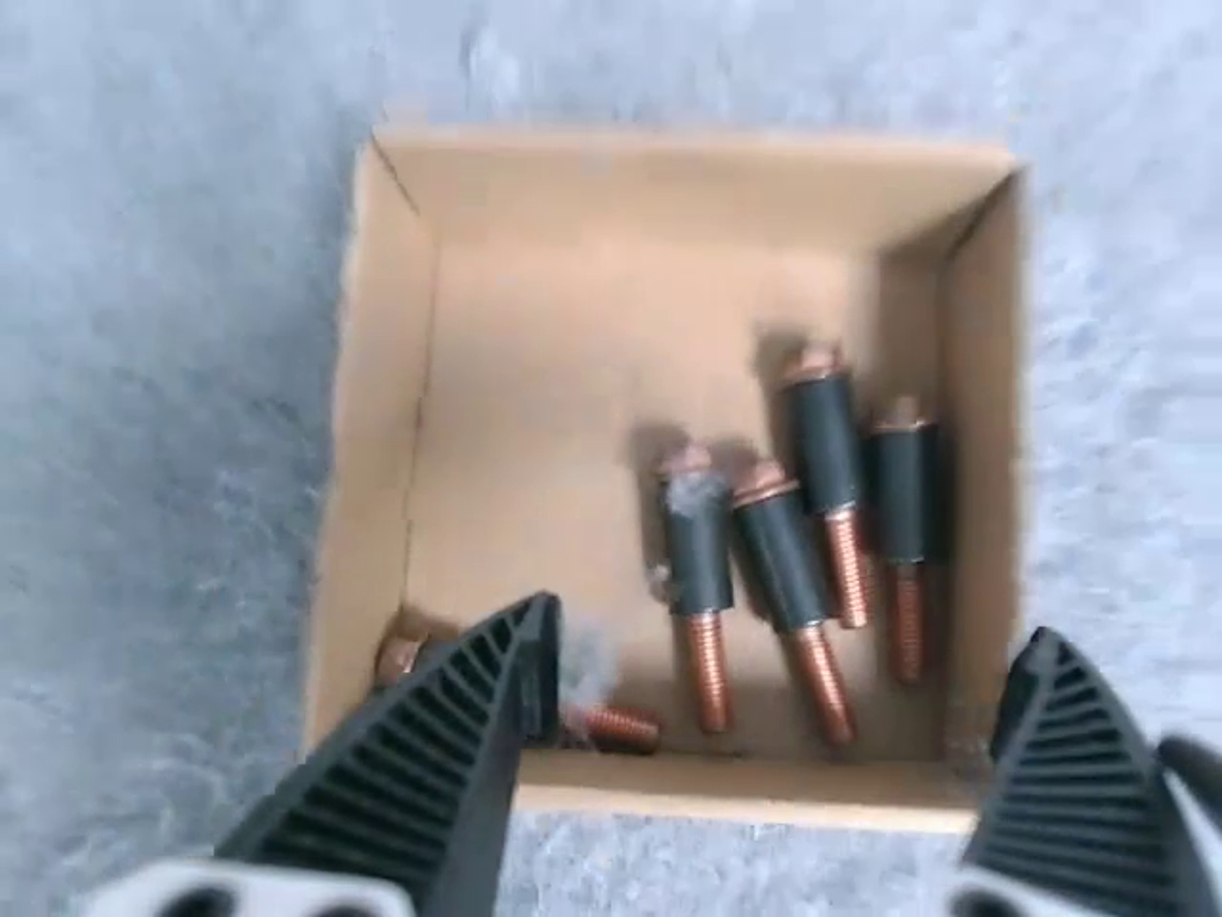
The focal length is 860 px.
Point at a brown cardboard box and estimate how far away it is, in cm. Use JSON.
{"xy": [566, 297], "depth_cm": 25.0}
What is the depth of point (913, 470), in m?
0.22
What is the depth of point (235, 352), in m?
0.26
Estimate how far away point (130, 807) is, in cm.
23.8
